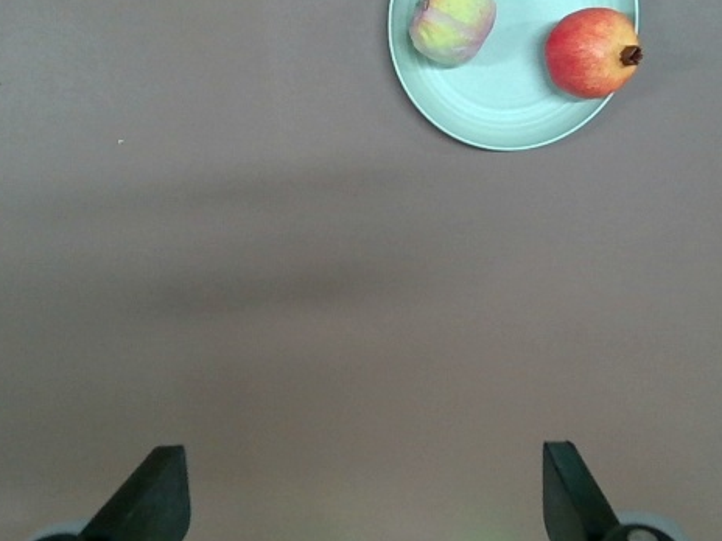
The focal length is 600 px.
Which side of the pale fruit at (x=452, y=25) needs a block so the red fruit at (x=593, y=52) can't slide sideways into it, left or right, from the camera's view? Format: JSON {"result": "right"}
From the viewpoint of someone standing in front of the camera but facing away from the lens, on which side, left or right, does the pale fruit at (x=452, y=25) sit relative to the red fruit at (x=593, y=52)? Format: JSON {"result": "left"}
